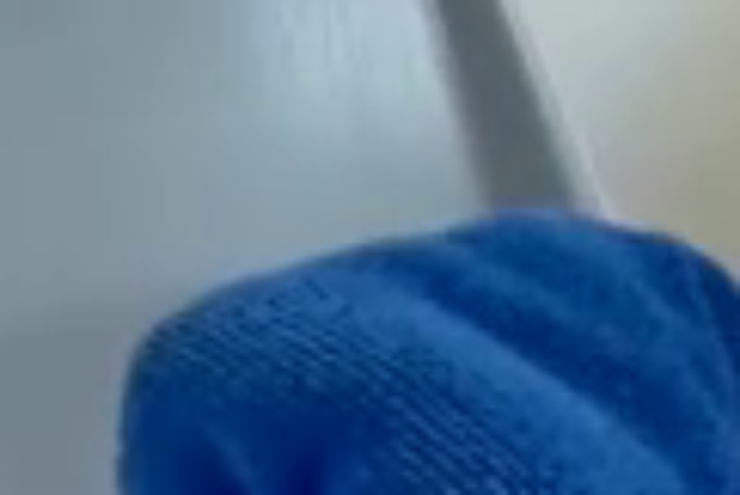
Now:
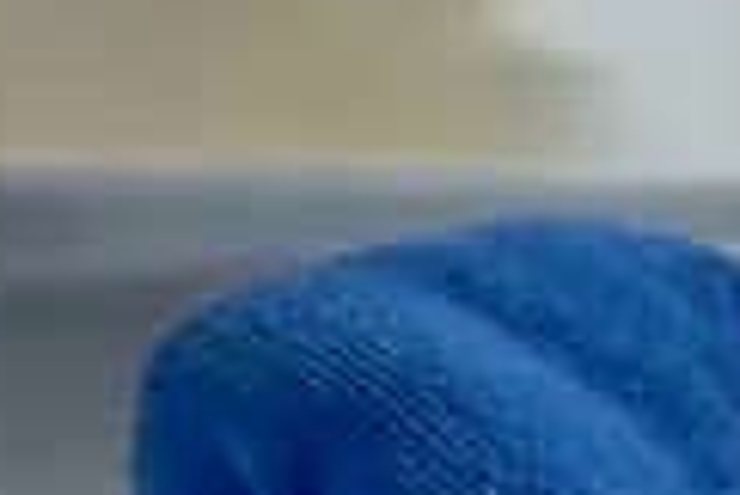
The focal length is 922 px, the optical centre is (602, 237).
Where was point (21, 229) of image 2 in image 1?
out of view
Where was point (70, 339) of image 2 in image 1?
out of view
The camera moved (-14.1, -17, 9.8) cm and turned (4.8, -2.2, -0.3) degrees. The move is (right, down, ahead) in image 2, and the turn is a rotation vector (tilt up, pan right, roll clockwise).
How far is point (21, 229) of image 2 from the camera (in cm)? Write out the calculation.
Same point in image 1: out of view, so can't triangulate
Estimated depth ≈ 14.4 cm
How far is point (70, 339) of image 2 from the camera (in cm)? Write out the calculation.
Same point in image 1: out of view, so can't triangulate
Estimated depth ≈ 14.1 cm
